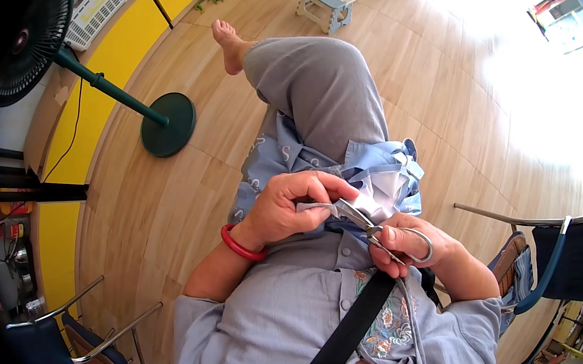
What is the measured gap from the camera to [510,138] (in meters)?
0.90

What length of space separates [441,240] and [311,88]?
25.6cm

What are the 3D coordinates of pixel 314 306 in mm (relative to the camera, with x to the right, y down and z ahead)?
(23, 133, 204)

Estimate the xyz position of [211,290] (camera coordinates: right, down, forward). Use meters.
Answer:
(-0.124, 0.160, 0.281)

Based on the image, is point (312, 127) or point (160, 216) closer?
point (312, 127)

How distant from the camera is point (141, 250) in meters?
0.84

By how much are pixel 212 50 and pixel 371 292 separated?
1172 mm

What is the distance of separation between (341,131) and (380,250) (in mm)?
170

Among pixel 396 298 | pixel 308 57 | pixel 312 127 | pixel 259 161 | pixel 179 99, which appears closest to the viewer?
pixel 396 298

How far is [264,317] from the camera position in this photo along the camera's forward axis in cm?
19.4

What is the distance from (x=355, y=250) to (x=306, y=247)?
0.07 metres

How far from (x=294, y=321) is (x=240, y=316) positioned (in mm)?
62

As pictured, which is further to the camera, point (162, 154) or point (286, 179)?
point (162, 154)

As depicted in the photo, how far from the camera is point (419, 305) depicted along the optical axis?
19.5 centimetres

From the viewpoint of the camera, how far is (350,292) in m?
0.21

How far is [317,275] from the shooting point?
0.23 metres

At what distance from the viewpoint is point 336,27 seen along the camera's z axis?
86.1 cm

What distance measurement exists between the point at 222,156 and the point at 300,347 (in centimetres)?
81.2

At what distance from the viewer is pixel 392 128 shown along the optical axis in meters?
0.89

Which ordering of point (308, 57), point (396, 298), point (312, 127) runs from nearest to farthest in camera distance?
point (396, 298)
point (308, 57)
point (312, 127)

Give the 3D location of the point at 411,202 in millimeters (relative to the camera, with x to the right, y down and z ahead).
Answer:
(202, 33, 325)

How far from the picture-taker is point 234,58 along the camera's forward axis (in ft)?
1.65

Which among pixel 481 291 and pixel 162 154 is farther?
pixel 162 154
